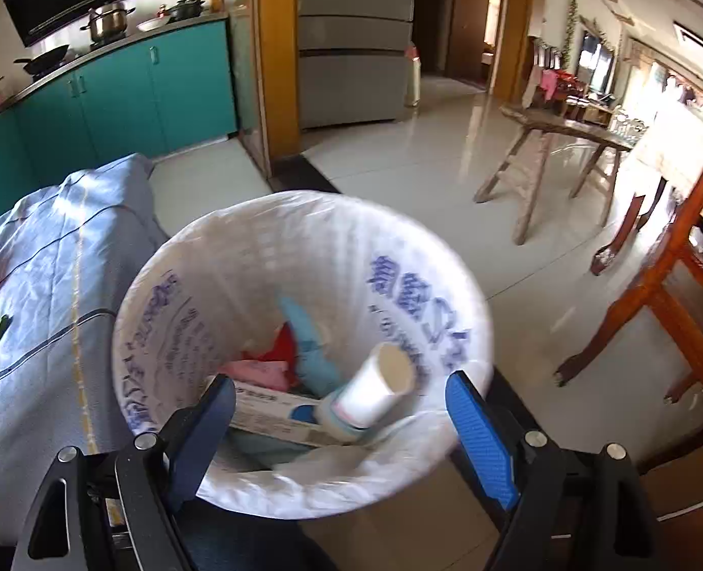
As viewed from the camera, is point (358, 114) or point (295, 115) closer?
point (295, 115)

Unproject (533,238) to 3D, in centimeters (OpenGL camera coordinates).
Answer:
(73.3, 19.2, -110.0)

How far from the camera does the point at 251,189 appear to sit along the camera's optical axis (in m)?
1.215

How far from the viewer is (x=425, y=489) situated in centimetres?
49.3

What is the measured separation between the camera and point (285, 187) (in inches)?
47.92

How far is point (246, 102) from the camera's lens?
125.1 centimetres

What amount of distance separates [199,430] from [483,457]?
81 mm

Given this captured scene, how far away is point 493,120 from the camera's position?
2.267 metres

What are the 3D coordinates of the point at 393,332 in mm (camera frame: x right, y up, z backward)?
(43, -48, -314)

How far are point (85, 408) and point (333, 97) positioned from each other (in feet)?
6.014

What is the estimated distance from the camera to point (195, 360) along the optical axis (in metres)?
0.280

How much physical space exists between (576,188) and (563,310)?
1010 millimetres

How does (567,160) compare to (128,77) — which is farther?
(567,160)

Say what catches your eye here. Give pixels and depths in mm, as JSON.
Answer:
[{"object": "paper cup", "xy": [373, 391], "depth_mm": 238}, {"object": "flat box", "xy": [266, 411], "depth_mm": 256}, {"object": "lined trash bin", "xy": [428, 248], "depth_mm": 270}]

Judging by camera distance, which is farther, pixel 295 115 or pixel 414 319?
pixel 295 115

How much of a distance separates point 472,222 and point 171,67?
5.391 ft

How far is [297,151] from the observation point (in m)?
1.426

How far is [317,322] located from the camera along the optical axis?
40.2 cm
